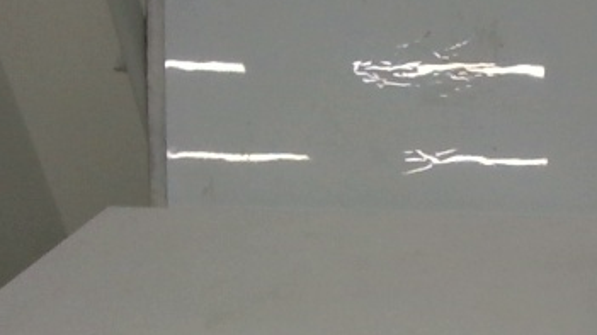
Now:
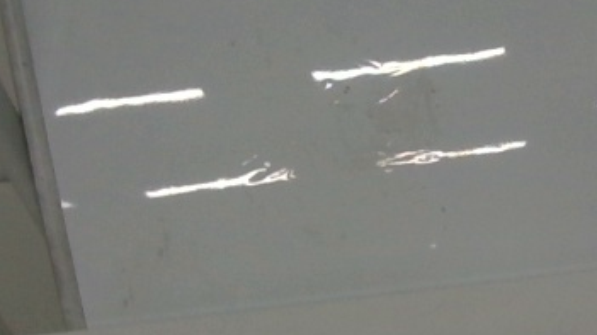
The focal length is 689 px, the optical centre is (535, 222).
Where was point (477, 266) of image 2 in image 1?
[515, 203]
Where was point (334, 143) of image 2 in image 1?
[409, 79]
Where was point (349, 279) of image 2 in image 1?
[403, 199]
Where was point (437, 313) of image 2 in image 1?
[478, 234]
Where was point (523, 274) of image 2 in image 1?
[554, 215]
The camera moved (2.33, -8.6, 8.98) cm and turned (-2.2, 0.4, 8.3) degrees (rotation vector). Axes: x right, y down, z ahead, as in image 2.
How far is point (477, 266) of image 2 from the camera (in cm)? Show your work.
Match in image 1: (515, 203)
Lens distortion: small
With the camera's turn undone = (515, 203) rotated by (2.2, -0.4, -8.3) degrees = (506, 180)
Parallax in y = 180 − 266 = -86 px
Pixels from centre = 180 − 222 = -42 px
Depth = (focal length × move down − pixels from centre × move ahead) / parallax = (689 × (-8.6) − (-42) × 8.98) / (-86) = (-5925.4 − (-377.16)) / (-86) = -5548.24 / (-86) = 64.5 cm
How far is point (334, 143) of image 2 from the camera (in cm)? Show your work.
Match in image 1: (409, 79)
Lens distortion: small
With the camera's turn undone = (409, 79) rotated by (2.2, -0.4, -8.3) degrees = (382, 71)
Parallax in y = 71 − 143 = -72 px
Pixels from centre = 71 − 222 = -151 px
Depth = (focal length × move down − pixels from centre × move ahead) / parallax = (689 × (-8.6) − (-151) × 8.98) / (-72) = (-5925.4 − (-1355.98)) / (-72) = -4569.42 / (-72) = 63.5 cm
